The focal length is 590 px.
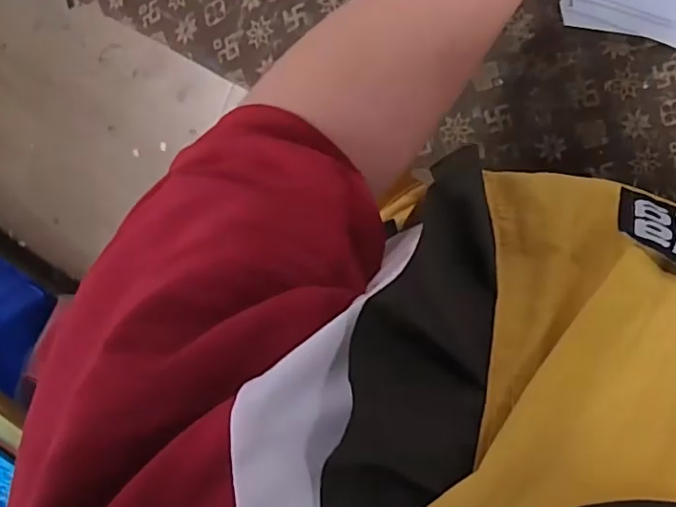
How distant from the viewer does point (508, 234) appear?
0.19 meters

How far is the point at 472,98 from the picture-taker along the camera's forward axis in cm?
43.2

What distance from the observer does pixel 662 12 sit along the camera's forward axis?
0.35 meters

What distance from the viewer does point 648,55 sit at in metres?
0.38

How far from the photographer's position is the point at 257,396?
5.44 inches

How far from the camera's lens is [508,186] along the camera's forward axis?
212 millimetres
